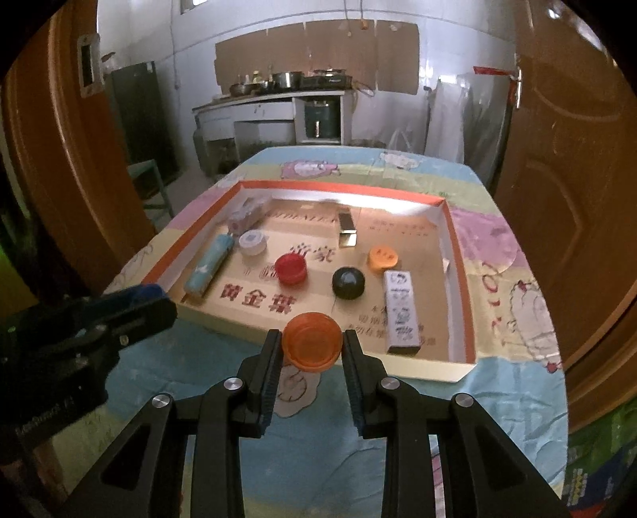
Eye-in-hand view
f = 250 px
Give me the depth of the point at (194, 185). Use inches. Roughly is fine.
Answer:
83
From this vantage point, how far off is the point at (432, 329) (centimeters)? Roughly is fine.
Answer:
19
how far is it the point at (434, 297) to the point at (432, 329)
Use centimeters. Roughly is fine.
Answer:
4
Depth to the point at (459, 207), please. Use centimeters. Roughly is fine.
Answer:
33
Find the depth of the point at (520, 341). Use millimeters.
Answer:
164
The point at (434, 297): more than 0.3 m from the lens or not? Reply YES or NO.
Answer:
NO
